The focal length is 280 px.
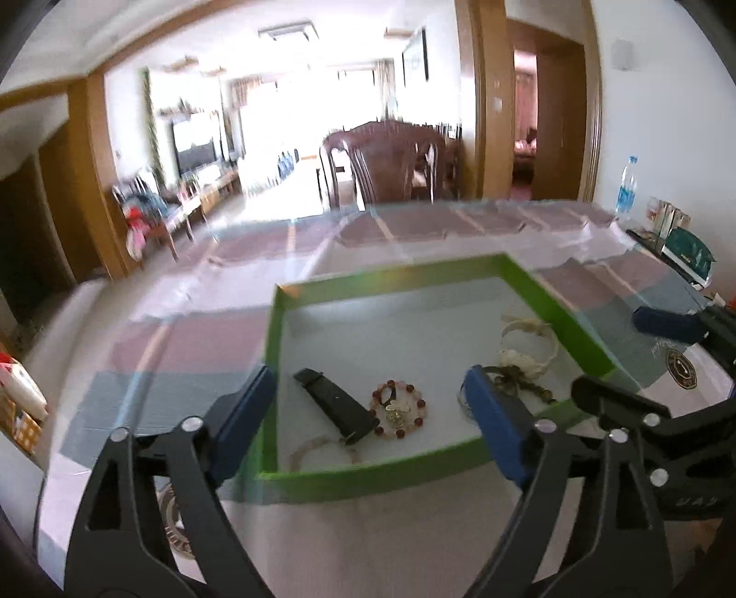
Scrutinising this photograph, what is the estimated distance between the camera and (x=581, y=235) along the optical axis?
0.533m

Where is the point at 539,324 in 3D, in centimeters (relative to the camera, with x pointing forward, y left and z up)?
(25.1, -17.6, -3.3)

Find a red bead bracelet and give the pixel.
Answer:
(399, 411)

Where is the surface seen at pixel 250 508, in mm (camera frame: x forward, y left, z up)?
(161, 94, -173)

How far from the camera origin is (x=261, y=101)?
14.248ft

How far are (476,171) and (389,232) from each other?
1.905 metres

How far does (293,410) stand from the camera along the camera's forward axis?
0.245 m

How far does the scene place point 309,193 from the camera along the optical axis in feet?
12.310

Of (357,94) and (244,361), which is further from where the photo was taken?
(357,94)

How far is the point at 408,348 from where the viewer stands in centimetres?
30.3

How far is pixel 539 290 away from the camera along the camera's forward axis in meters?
0.266

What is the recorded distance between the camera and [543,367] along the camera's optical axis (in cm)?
22.0

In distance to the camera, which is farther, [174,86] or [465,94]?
[174,86]

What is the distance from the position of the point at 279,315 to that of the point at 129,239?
10.000ft

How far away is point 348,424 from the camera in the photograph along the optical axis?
7.76 inches

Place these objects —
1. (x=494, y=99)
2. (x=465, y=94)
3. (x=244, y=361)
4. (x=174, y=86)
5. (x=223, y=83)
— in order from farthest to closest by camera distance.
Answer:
1. (x=223, y=83)
2. (x=174, y=86)
3. (x=465, y=94)
4. (x=494, y=99)
5. (x=244, y=361)

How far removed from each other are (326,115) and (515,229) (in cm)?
539.9

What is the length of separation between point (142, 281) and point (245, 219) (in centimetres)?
148.3
